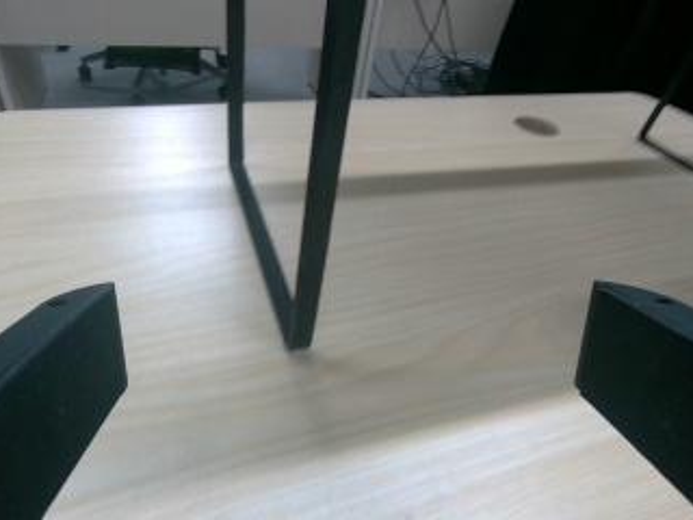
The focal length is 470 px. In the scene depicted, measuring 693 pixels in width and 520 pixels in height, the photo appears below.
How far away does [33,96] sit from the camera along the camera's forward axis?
1595 mm

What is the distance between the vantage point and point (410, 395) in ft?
0.900

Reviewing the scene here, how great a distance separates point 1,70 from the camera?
4.305ft

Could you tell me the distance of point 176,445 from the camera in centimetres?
22.7

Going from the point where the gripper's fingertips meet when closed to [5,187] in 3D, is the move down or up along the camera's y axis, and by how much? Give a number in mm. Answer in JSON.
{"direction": "up", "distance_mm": 66}

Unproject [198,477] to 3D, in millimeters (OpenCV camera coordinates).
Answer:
(-70, 103, 217)

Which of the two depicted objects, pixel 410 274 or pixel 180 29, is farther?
pixel 180 29

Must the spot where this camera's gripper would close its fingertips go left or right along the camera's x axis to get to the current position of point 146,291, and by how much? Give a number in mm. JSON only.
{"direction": "left", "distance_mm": 132}

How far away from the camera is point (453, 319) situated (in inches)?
12.88

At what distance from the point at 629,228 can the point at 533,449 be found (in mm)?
289

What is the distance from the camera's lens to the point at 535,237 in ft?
1.393

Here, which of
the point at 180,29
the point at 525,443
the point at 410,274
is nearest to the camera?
the point at 525,443

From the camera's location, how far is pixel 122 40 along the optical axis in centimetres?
139.7

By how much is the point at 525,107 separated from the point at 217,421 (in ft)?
1.984

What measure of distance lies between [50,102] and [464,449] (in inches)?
79.08

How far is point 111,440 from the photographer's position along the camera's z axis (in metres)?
0.222

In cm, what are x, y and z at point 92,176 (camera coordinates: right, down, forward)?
(-21.7, -7.1, 38.4)

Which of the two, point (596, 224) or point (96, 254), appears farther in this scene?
point (596, 224)

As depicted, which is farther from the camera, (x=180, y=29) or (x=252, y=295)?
(x=180, y=29)

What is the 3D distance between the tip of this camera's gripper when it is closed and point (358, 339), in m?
0.190

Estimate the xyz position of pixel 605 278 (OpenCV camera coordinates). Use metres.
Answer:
(0.208, 0.015, 0.395)

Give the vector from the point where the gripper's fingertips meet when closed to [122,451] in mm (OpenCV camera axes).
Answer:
(-109, 85, 105)

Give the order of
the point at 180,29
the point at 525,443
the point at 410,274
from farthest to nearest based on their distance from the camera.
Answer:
the point at 180,29 > the point at 410,274 > the point at 525,443

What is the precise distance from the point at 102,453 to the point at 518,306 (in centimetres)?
28.1

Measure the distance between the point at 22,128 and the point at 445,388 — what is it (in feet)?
1.440

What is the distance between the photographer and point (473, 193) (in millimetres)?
463

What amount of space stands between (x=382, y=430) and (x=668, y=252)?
0.340 metres
